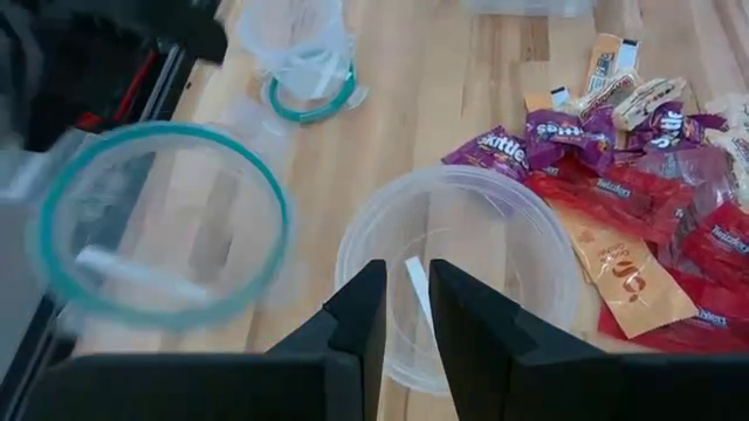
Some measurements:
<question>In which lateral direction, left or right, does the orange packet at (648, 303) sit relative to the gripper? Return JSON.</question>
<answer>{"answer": "right"}</answer>
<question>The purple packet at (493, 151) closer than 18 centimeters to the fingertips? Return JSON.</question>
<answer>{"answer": false}</answer>
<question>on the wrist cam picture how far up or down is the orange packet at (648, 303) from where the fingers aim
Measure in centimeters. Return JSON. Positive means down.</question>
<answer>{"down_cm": 10.7}</answer>
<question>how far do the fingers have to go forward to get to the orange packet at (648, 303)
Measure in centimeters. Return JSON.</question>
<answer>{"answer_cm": 14.9}</answer>
